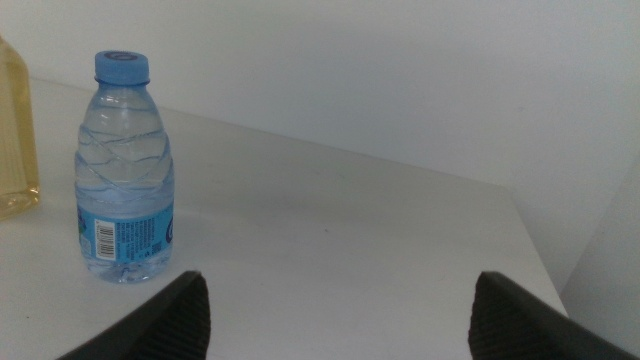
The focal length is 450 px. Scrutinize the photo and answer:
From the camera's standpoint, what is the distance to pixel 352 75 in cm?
61.0

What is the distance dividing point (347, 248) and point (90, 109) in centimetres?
25.5

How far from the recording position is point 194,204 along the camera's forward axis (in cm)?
45.4

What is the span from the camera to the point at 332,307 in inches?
14.39

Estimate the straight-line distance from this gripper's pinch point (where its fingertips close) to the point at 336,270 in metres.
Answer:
0.295

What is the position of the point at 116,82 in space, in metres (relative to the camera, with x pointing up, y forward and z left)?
(0.061, 0.284, 0.127)

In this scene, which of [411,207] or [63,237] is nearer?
[63,237]

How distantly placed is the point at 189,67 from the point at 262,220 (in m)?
0.297

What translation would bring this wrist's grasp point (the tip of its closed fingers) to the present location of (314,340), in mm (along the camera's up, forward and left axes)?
(-87, 214, 11)

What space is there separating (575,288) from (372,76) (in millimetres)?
443

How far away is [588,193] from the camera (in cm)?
64.5

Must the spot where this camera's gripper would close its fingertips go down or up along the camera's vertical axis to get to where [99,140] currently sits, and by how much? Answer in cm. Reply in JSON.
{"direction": "up", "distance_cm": 5.7}

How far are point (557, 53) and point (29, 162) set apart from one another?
592 millimetres

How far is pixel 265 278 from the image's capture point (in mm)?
380

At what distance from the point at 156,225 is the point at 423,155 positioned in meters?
0.422

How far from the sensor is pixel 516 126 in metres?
0.615

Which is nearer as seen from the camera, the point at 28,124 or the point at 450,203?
the point at 28,124

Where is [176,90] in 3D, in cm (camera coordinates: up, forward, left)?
(12.8, 65.3, 20.7)

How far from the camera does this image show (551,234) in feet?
2.227

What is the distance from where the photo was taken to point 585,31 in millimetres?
551

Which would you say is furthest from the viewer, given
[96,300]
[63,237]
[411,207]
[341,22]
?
[341,22]

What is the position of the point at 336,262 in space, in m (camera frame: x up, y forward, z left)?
(-0.077, 0.419, -0.015)

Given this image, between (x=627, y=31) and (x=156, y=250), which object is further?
(x=627, y=31)

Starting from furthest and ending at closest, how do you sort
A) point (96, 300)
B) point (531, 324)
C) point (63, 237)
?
point (63, 237) > point (96, 300) > point (531, 324)

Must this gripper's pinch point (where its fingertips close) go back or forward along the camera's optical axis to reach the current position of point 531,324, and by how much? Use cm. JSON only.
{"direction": "back", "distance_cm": 3.0}

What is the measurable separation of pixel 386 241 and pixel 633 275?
1.154ft

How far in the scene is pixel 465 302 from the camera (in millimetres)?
405
